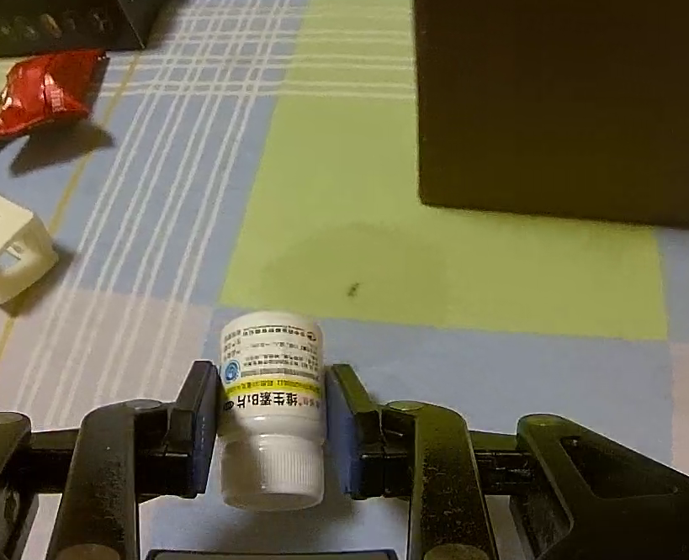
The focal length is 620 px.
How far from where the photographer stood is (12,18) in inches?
10.37

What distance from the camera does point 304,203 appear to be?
22.3cm

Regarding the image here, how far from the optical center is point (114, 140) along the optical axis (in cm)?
24.8

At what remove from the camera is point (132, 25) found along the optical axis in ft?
0.867

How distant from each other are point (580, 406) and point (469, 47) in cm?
10.7

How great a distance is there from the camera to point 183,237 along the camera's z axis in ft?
0.720

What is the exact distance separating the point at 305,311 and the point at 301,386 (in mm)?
65

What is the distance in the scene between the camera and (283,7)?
0.281 meters

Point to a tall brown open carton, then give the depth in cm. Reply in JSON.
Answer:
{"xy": [668, 66], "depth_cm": 14.2}

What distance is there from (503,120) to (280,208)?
0.286 ft

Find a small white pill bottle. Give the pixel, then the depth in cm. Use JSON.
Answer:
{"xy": [272, 407], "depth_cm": 13.3}

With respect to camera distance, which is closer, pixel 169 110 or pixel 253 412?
pixel 253 412

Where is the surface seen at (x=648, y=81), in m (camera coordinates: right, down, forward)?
(0.082, -0.050, 0.148)

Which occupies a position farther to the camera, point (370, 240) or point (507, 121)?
point (370, 240)

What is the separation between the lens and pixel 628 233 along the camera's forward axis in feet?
0.670

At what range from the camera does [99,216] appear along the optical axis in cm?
22.8

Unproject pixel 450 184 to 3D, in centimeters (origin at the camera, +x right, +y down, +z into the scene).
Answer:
(3.5, -3.1, 20.4)

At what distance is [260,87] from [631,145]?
15.4 centimetres

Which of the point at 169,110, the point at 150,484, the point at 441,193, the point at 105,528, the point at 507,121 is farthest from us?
the point at 169,110
